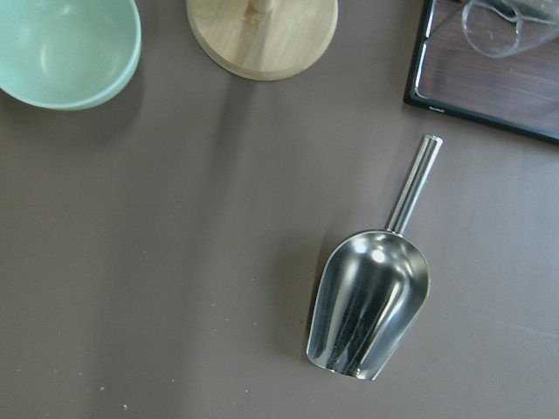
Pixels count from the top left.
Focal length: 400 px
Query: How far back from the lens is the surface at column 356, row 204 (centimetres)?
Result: Close to 40.7 centimeters.
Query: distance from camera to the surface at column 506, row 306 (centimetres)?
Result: About 41.5 centimeters from the camera.
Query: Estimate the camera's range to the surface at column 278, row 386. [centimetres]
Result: 39.0 centimeters or so.
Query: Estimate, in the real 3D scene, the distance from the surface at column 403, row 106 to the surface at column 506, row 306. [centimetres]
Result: Estimated: 23.2 centimeters.
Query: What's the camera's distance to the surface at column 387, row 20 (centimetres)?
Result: Somewhere near 42.0 centimeters.
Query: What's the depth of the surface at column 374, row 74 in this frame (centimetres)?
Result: It's 41.6 centimeters away.
